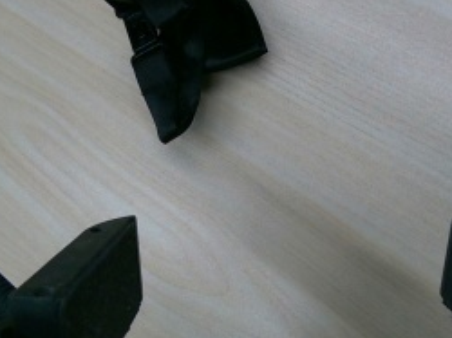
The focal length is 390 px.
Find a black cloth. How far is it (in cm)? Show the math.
Pixel: (196, 37)
Opposite edges: (135, 70), (258, 22)
Size in pixels = sqrt((258 - 135)^2 + (70 - 22)^2) = 132 px
Real size ≈ 4.9 cm
Distance = focal length * real size / size in pixels = 390 * 4.9 / 132 = 14.5 cm
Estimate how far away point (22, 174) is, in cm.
18.8
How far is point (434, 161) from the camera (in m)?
0.14
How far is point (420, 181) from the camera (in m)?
0.14
